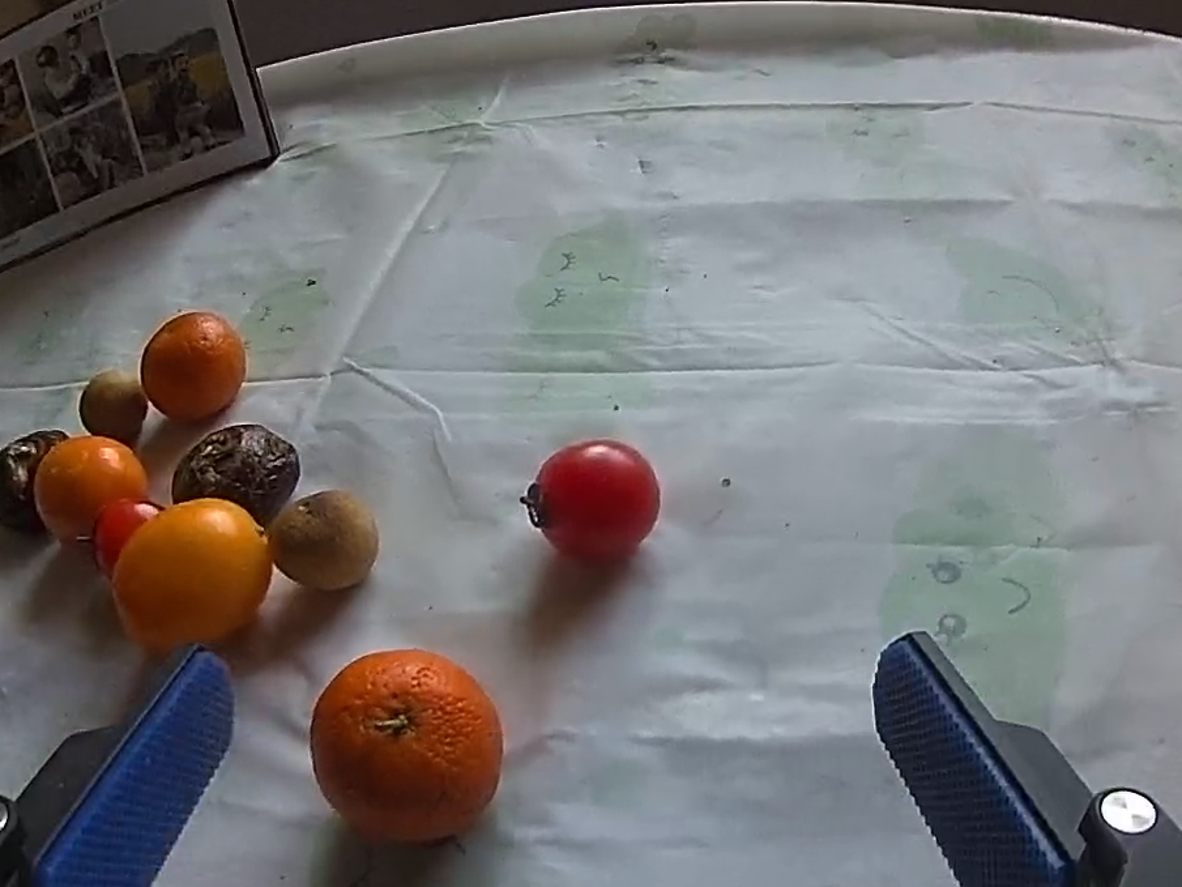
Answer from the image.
To reach the orange at (406, 745) starting at the tomato at (596, 499), which would be the wrong way to move in the image, right or left?
[A] left
[B] right

B

If the tomato at (596, 499) and the orange at (406, 745) were packed into a tray keeping their left-to-right order from the photo, which end would the tomato at (596, 499) go in, right or left?
[A] left
[B] right

B

